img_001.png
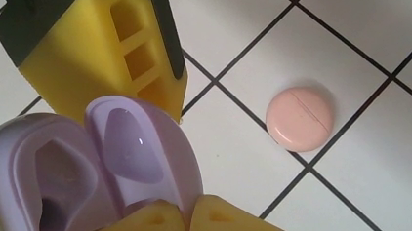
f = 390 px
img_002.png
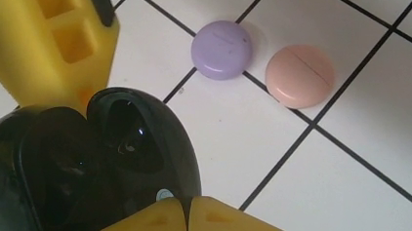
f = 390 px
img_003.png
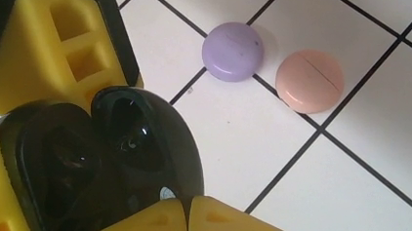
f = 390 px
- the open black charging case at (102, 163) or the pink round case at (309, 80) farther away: the pink round case
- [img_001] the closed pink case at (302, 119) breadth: 2.0 inches
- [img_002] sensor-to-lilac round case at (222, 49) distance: 11.8 inches
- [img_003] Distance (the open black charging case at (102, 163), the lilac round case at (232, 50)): 8.7 inches
